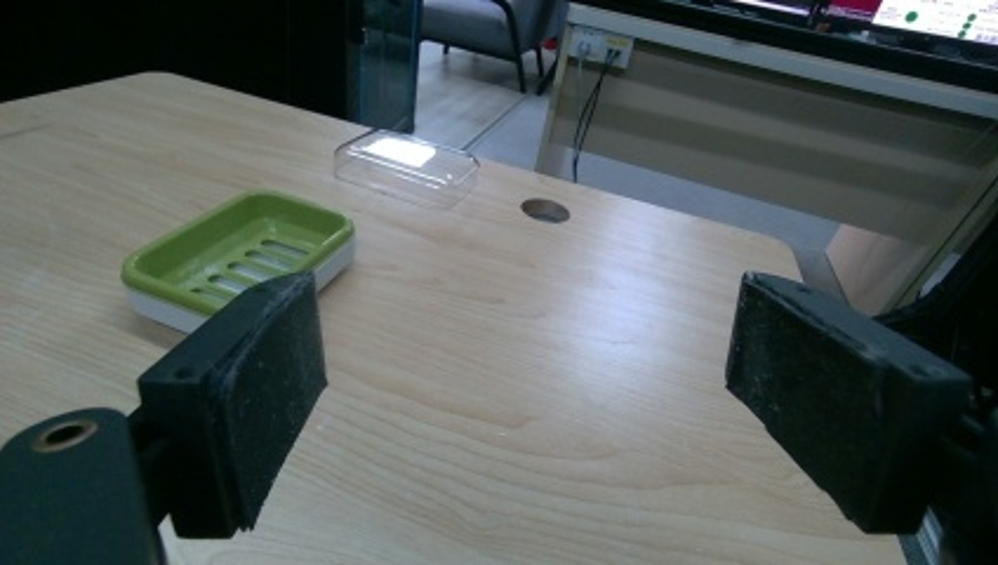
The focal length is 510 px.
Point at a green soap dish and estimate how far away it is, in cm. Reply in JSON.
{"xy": [269, 236], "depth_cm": 38.0}
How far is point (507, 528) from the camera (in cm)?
23.6
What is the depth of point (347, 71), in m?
1.501
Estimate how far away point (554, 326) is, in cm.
36.2
